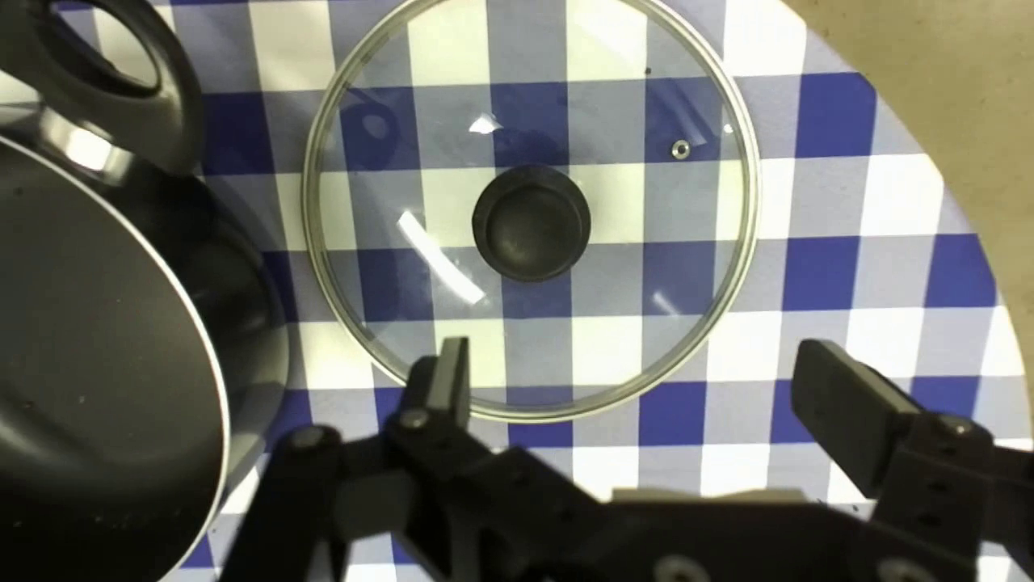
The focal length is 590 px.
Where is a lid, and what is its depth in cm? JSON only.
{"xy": [532, 222], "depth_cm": 27.2}
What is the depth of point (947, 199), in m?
0.321
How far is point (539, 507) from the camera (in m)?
0.086
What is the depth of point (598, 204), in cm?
32.4
